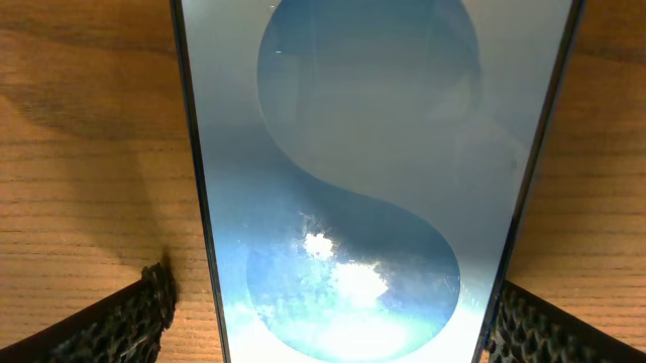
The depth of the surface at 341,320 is 9.0 cm.
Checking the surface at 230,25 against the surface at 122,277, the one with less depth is the surface at 230,25.
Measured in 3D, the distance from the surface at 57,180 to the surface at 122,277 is 3.3 cm.
